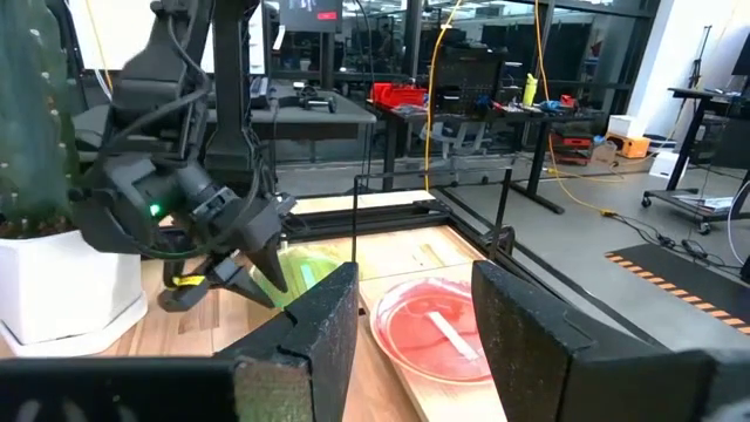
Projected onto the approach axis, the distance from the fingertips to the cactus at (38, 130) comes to 23 cm.
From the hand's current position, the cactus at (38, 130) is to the left.
